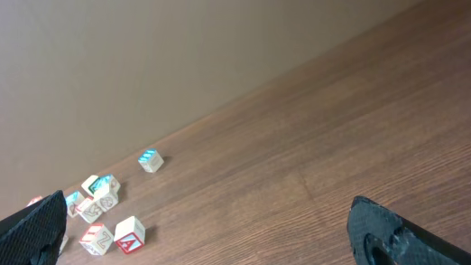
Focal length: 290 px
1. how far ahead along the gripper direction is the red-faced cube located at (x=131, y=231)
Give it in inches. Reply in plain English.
7.9 inches ahead.
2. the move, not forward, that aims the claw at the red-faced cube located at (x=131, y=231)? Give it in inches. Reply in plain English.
Shift it 3.9 inches to the left and 9.3 inches down.
